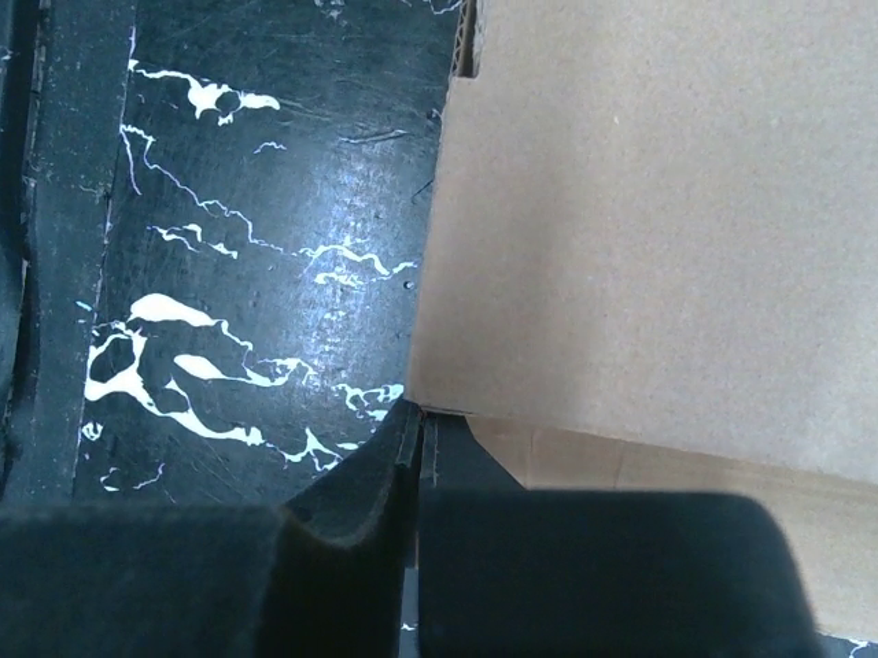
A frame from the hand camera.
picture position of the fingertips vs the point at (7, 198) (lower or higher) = lower
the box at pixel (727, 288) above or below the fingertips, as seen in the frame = above
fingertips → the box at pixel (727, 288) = 75 mm
